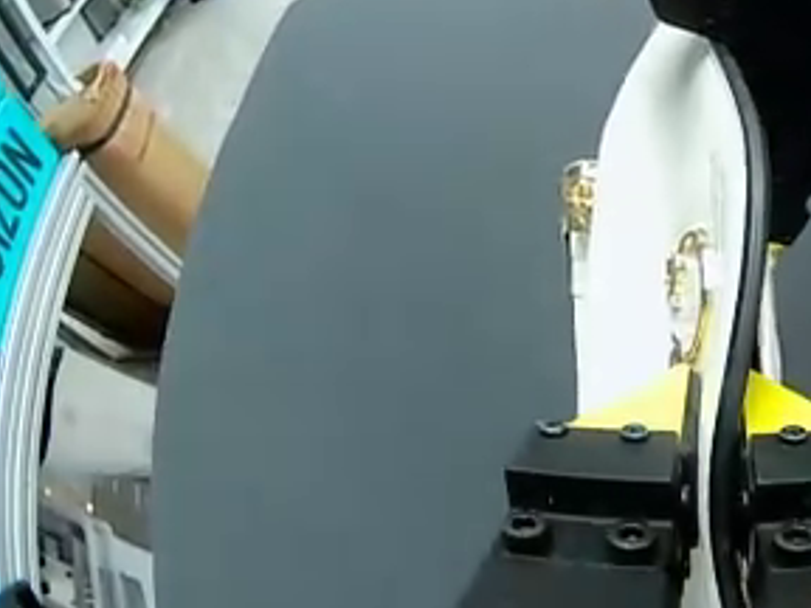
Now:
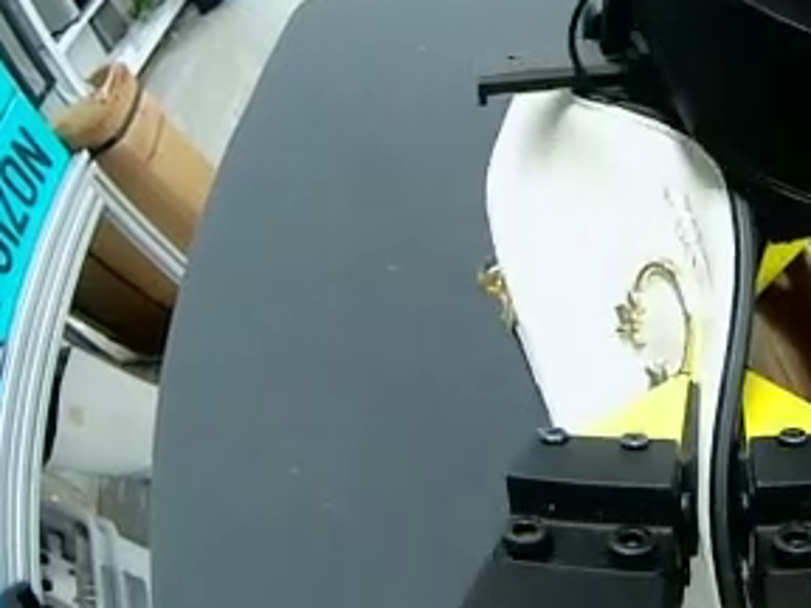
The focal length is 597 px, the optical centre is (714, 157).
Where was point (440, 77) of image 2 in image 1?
[436, 86]
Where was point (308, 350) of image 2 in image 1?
[307, 373]
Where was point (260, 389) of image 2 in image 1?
[259, 412]
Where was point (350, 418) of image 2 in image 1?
[352, 444]
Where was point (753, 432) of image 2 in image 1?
on the gripper
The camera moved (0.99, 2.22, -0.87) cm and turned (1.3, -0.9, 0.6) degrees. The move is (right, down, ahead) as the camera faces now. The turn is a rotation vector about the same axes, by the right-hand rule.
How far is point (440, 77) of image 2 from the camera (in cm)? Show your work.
Same point in image 1: (436, 86)
Lens distortion: too large to triangulate
Depth: about 47.5 cm
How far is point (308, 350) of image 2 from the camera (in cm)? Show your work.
Same point in image 1: (307, 373)
Lens distortion: too large to triangulate
Depth: about 31.2 cm
